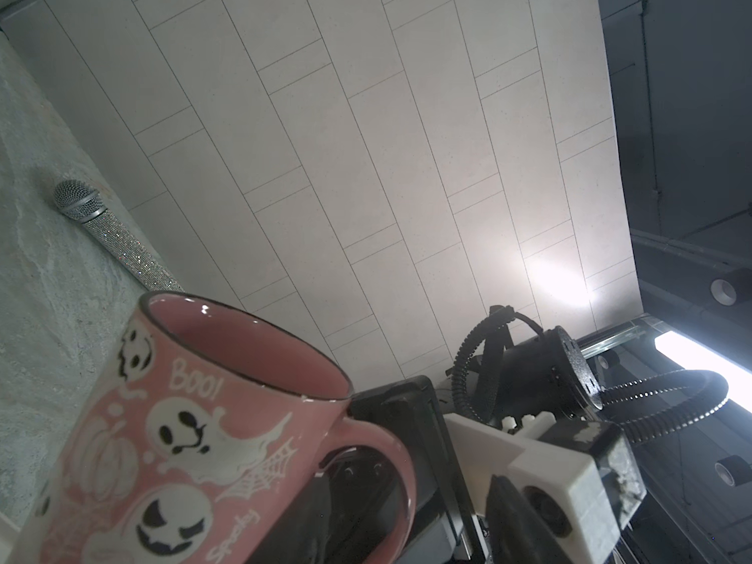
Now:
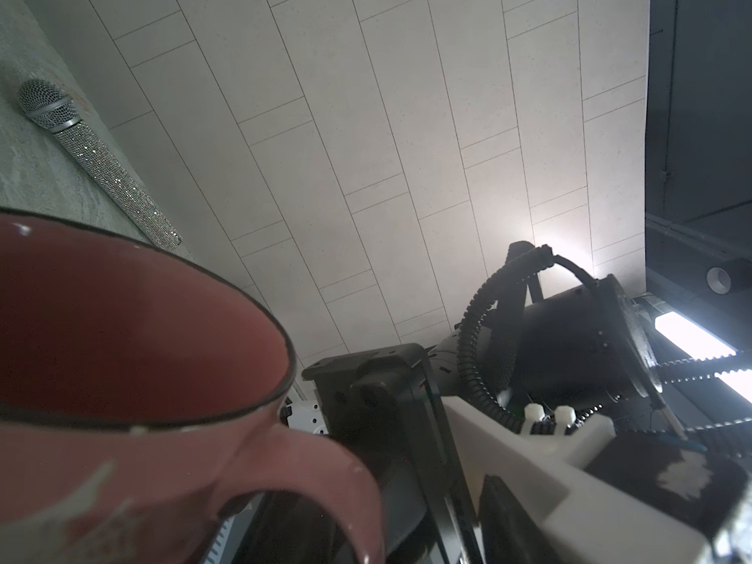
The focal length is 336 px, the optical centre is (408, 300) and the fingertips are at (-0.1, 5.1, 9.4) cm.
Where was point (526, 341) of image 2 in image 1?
[503, 379]
